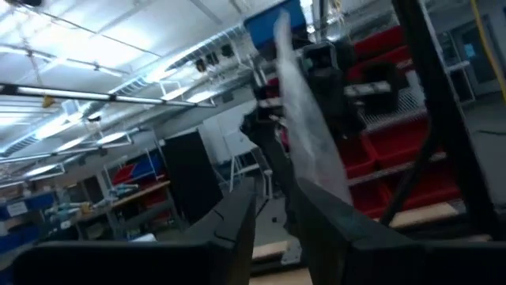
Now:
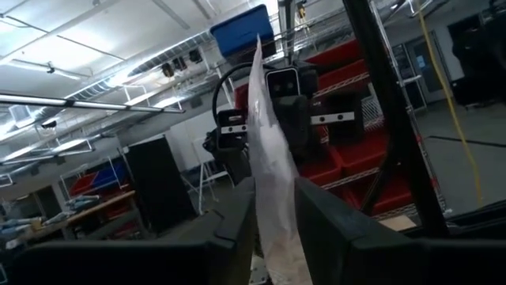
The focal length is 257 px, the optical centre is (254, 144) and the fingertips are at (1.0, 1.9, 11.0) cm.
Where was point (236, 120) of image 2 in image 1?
[272, 95]
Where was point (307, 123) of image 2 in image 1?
[341, 93]
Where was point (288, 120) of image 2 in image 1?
[323, 92]
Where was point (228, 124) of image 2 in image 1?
[265, 98]
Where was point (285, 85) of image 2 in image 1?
[320, 59]
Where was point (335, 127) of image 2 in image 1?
[372, 101]
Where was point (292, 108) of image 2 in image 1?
[327, 80]
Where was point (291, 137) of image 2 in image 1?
[326, 109]
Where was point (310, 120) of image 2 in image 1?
[344, 91]
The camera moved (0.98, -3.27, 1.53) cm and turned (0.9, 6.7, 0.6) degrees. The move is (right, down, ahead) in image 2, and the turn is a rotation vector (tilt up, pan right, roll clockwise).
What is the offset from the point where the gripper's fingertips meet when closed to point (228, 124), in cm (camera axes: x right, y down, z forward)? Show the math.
Same point in image 1: (265, 98)
Lens distortion: small
Without the rotation = (265, 98) rotated by (-0.9, -6.7, -0.6) degrees = (234, 102)
Disparity in y = 102 - 124 = -22 px
Pixels from centre = 102 - 144 = -42 px
Depth = (focal length * move down - pixels from centre * move ahead) / disparity = (257 * (-3.27) - (-42) * 1.53) / (-22) = (-840.39 - (-64.26)) / (-22) = -776.13 / (-22) = 35.3 cm
Right of the camera = (x - centre x) * depth / focal length = (228 - 254) * 35.3 / 257 = -3.6 cm
Down from the camera = (y - centre y) * depth / focal length = (124 - 144) * 35.3 / 257 = -2.7 cm
From the fingertips = (right, down, depth) - fingertips = (-3.6, -2.7, 35.3) - (1.0, 1.9, 11.0) = (-4.6, -4.6, 24.3) cm
Between the fingers? no
